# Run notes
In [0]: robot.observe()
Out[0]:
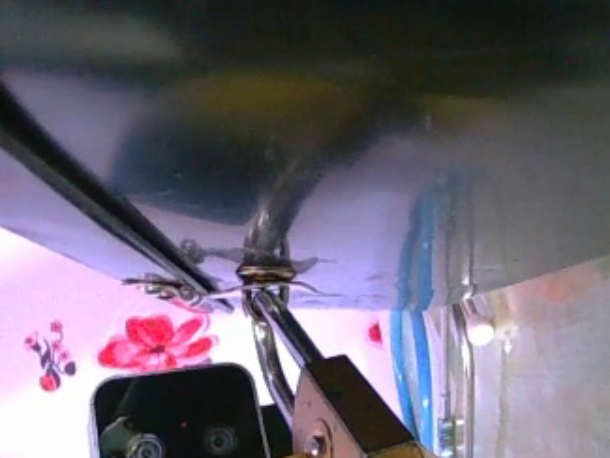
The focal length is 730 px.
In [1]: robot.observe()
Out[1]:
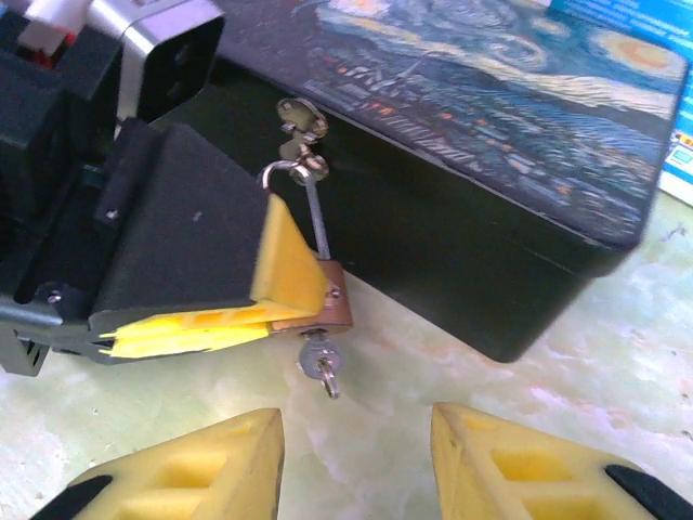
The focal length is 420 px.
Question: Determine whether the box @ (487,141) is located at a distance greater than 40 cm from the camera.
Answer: no

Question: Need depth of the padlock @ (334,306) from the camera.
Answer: 14.9 cm

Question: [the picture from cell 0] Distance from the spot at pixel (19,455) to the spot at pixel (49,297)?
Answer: 15.8 cm

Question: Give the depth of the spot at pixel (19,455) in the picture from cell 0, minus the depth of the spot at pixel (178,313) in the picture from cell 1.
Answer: 64.7 cm

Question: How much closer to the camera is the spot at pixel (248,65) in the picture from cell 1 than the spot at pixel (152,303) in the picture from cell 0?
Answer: 61.6 cm

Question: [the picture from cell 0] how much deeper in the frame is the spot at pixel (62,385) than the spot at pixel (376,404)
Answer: 66.8 cm

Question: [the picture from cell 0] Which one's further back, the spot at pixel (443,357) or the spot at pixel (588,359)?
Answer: the spot at pixel (443,357)

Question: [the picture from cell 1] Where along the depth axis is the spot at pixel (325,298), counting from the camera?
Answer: 14.8 cm

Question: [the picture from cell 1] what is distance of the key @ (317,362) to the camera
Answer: 14.8 cm

